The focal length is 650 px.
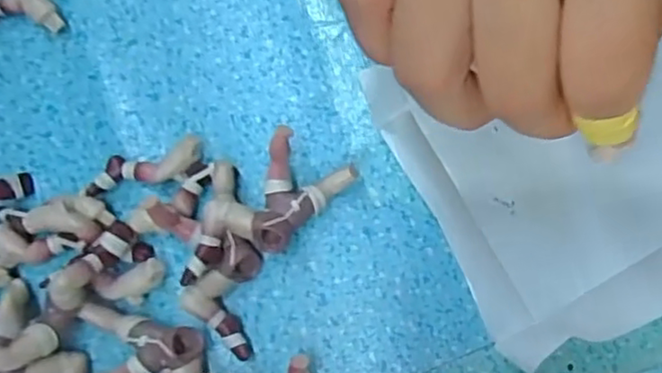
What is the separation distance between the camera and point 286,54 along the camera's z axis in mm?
232

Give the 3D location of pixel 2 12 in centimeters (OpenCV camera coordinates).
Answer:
(-10.9, -5.8, 24.7)

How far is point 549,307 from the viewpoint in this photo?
19.6 centimetres

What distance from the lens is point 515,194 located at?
0.679 ft

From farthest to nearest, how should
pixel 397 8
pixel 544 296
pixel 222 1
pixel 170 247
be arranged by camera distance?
pixel 222 1, pixel 170 247, pixel 544 296, pixel 397 8

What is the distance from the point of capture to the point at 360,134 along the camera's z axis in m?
0.221

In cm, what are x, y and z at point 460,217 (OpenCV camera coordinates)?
(4.2, 1.0, 20.7)

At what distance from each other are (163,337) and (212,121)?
0.239 feet

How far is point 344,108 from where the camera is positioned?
0.224 meters

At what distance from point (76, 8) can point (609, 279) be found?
203 mm

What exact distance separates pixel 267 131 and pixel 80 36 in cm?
7.4

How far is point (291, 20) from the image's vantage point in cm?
23.5

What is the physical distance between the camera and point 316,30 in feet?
0.762

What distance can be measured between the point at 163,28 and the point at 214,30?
18 mm

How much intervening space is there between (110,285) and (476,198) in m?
0.116

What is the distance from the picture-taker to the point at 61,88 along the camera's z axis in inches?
9.48

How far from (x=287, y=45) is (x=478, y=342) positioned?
0.391 feet

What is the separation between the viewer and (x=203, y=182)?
8.64 inches

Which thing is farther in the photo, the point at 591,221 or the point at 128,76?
the point at 128,76

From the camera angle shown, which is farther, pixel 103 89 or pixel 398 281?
pixel 103 89

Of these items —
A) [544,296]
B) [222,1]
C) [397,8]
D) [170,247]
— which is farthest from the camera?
[222,1]

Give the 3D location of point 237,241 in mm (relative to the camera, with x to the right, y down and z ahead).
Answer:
(-28, 17, 208)

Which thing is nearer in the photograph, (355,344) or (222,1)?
(355,344)
